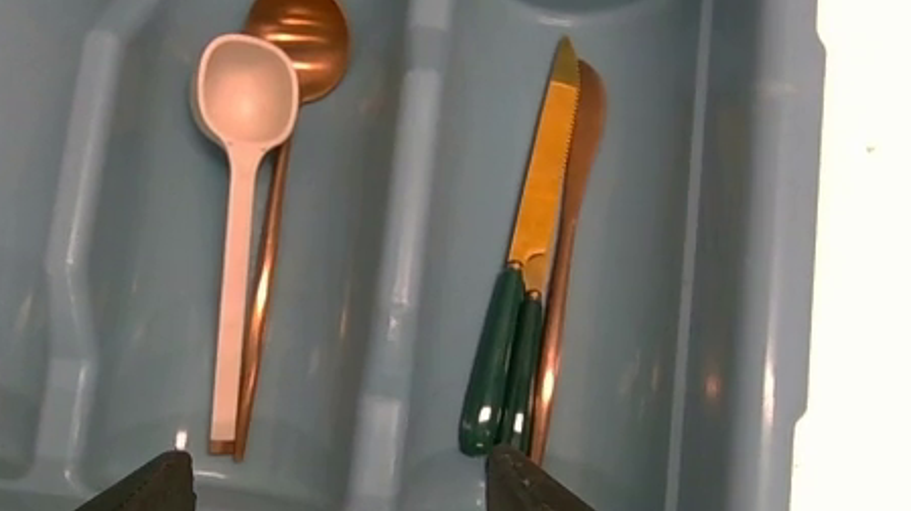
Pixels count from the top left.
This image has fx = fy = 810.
side-to-side offset of the brown spoon near (297, 17) from fingertips
(A) left: 0.9 inches
(B) right: 0.9 inches
A
how far is the brown spoon near (297, 17) in front of gripper along the direction its pointing
(A) 14.3 inches
(B) 9.9 inches
B
